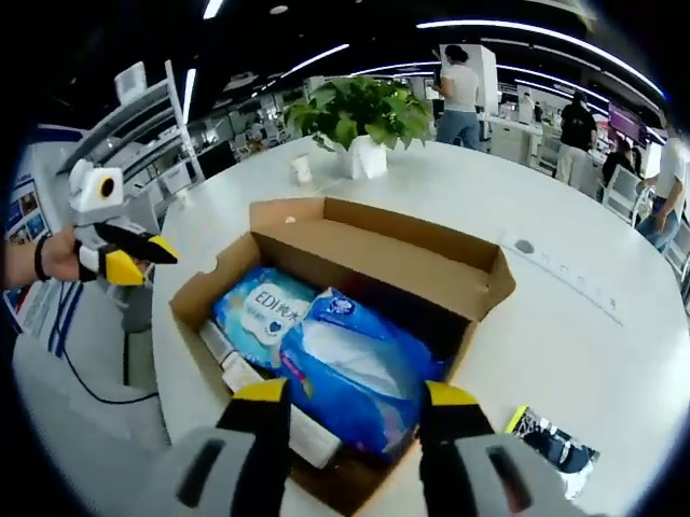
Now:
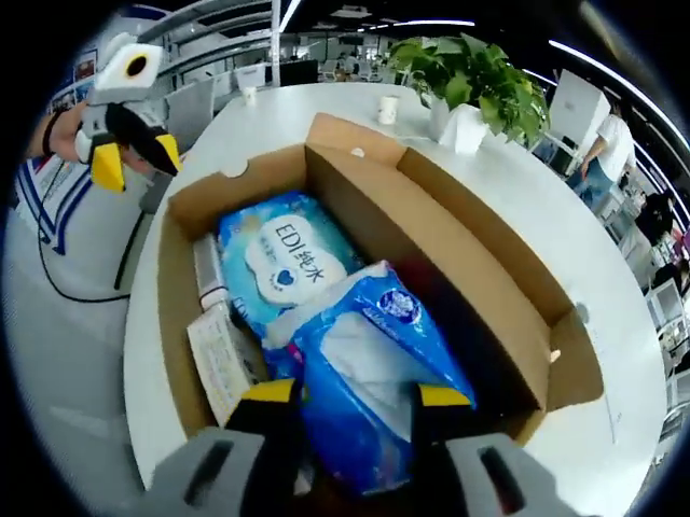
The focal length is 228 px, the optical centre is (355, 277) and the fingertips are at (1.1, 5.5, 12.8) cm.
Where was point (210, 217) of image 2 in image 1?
[205, 307]
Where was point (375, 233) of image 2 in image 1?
[322, 272]
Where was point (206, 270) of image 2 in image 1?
[217, 345]
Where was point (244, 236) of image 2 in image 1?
[234, 312]
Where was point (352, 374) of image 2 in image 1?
[336, 361]
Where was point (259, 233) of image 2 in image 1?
[244, 305]
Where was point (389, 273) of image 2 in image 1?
[333, 292]
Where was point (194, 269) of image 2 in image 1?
[208, 348]
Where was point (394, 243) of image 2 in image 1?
[337, 274]
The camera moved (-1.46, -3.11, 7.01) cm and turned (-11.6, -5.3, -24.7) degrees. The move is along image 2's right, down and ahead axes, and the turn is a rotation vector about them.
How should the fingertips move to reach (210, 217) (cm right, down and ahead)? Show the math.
Same point in image 1: (205, 307)
Lens distortion: too large to triangulate
Depth: about 19.5 cm
Right of the camera: about -14.9 cm
Down from the camera: about -6.2 cm
Offset = (right, down, depth) - fingertips = (-14.9, -6.2, 19.5) - (1.1, 5.5, 12.8) = (-16.0, -11.7, 6.7) cm
Is that point where the fingertips would close? no
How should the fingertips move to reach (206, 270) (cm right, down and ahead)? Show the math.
Same point in image 1: (217, 345)
Lens distortion: too large to triangulate
Depth: about 17.8 cm
Right of the camera: about -13.7 cm
Down from the camera: about -0.6 cm
Offset = (right, down, depth) - fingertips = (-13.7, -0.6, 17.8) - (1.1, 5.5, 12.8) = (-14.8, -6.1, 5.0) cm
Is that point where the fingertips would close? no
